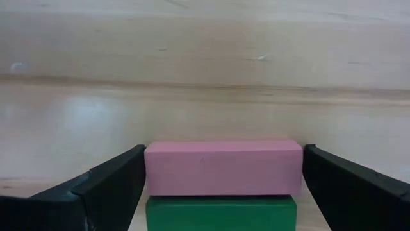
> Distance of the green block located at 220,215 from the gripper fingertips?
It's 3.0 cm.
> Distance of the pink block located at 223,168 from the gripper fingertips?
It's 1.3 cm.
